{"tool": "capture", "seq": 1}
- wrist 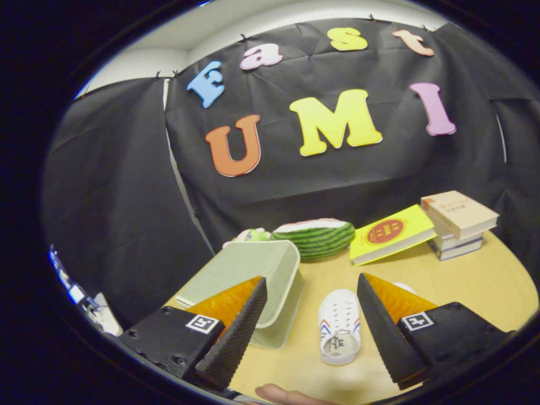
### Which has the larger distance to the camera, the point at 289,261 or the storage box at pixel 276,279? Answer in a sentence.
Of the point at 289,261 and the storage box at pixel 276,279, the one sitting further away is the point at 289,261.

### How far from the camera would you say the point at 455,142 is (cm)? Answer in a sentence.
The point at 455,142 lies at roughly 42.6 centimeters from the camera.

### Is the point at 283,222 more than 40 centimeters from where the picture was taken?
yep

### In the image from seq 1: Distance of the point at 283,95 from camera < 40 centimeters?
nope

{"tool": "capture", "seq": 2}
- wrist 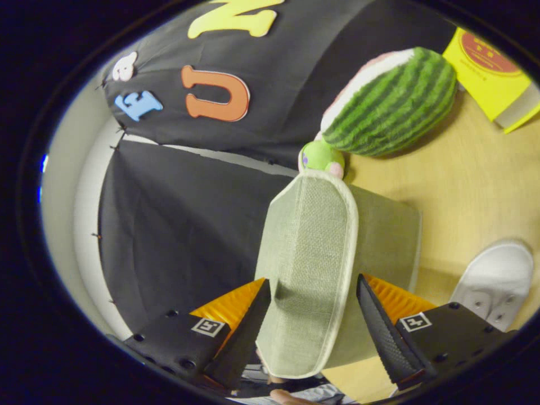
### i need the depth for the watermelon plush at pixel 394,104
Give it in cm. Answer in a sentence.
From the lens, the watermelon plush at pixel 394,104 is about 14.4 centimeters away.

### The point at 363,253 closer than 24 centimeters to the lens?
yep

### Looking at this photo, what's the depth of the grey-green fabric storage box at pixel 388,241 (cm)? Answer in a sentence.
The distance between the lens and the grey-green fabric storage box at pixel 388,241 is 14.3 centimeters.

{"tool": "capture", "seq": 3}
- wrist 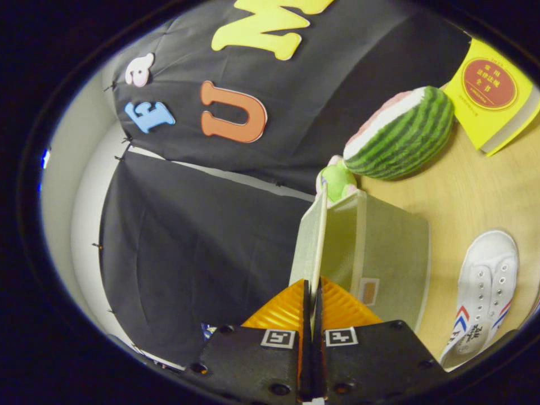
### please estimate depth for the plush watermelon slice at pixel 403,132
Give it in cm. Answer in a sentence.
In camera coordinates, the plush watermelon slice at pixel 403,132 has a depth of 20.5 centimeters.

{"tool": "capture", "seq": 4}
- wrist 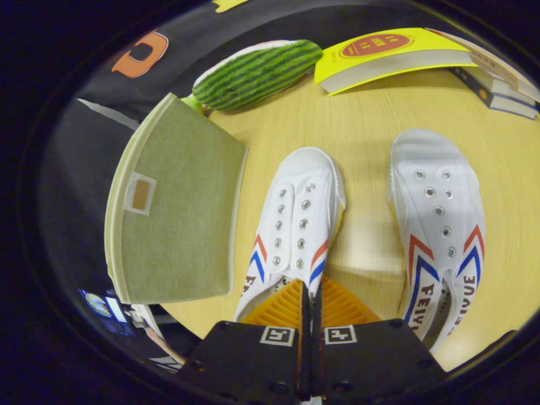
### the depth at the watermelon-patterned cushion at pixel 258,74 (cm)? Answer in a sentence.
The range from the camera to the watermelon-patterned cushion at pixel 258,74 is 23.2 centimeters.

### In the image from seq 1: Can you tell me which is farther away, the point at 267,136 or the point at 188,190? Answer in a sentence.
In terms of distance to the camera, between the point at 267,136 and the point at 188,190 the larger belongs to the point at 188,190.

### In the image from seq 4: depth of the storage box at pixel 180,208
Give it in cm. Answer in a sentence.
The depth of the storage box at pixel 180,208 is 19.7 centimeters.

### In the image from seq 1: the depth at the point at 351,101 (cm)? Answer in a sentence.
From the lens, the point at 351,101 is about 59.6 centimeters away.

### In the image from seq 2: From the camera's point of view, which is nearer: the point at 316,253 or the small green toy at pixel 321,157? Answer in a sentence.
Of the two, the point at 316,253 and the small green toy at pixel 321,157, the one nearest the camera is the point at 316,253.

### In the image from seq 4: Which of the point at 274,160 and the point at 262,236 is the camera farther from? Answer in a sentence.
Of the point at 274,160 and the point at 262,236, the one sitting further away is the point at 274,160.

